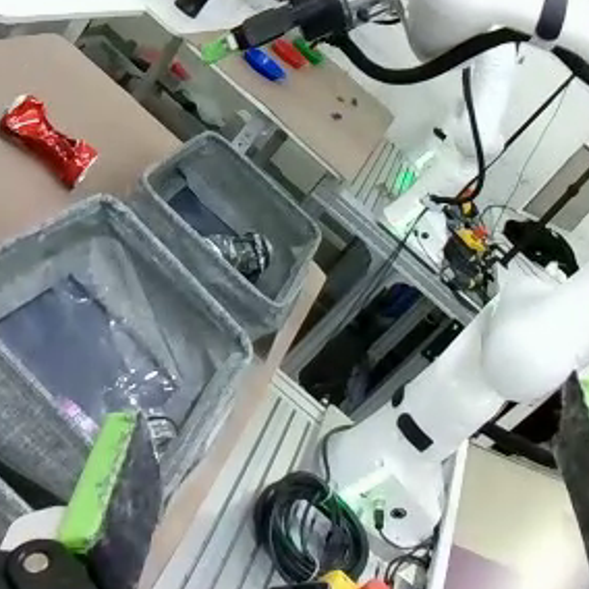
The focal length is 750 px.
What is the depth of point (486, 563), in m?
0.955
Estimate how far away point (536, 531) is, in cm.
106.0
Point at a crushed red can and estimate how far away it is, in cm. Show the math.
Pixel: (25, 123)
Endpoints: (11, 108), (86, 170)
Apparent size = sqrt((86 - 11)^2 + (170 - 108)^2) = 97 px
Physical size ≈ 11.8 cm
Distance from the camera = focal length * physical size / apparent size = 750 * 11.8 / 97 = 91.2 cm
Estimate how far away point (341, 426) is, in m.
1.132
